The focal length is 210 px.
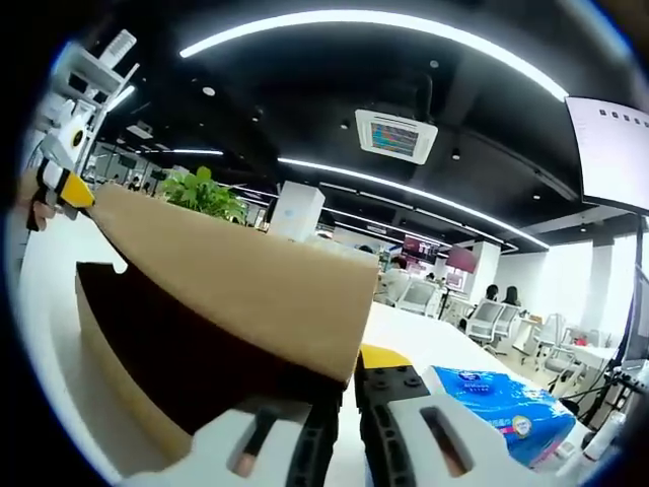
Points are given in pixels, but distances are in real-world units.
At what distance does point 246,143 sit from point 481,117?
13.599 ft

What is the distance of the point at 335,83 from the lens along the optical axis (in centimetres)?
194.3

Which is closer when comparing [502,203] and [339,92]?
[339,92]

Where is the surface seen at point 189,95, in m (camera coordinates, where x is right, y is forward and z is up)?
(-2.594, 2.192, 2.558)

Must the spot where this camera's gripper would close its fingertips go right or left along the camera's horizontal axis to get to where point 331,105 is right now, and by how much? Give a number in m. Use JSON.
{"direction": "left", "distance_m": 0.163}

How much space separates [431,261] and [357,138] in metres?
2.327

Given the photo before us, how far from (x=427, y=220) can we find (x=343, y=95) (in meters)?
4.005

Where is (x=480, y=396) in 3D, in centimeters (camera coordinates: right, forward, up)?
(9.0, 9.3, -9.8)

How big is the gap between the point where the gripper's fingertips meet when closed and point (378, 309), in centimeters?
81.9

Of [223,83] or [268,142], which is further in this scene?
[268,142]

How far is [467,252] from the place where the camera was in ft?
10.612

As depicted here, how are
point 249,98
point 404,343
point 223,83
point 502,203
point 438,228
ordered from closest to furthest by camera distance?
point 404,343 → point 223,83 → point 249,98 → point 502,203 → point 438,228

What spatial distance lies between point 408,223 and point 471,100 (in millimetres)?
3925

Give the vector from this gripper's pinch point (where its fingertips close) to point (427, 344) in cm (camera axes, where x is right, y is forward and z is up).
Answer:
(24.6, 44.0, -24.0)

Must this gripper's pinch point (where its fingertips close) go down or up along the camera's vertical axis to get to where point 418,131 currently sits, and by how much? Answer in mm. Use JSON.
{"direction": "up", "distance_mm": 1381}

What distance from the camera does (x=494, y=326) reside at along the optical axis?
217.6cm

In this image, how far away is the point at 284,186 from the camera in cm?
516.6

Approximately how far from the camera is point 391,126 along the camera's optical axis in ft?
7.064

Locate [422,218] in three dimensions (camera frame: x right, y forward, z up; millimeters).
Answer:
(2065, 5259, 744)

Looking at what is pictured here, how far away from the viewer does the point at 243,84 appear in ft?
6.756

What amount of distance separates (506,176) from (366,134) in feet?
7.471

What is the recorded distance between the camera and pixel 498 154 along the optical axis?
216.1cm

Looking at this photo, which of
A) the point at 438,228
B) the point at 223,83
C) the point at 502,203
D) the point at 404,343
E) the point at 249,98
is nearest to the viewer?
the point at 404,343

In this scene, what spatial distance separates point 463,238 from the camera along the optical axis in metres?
5.349

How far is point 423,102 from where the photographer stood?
6.022 ft

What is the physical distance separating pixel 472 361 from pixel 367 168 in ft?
12.635

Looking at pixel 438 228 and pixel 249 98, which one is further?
pixel 438 228
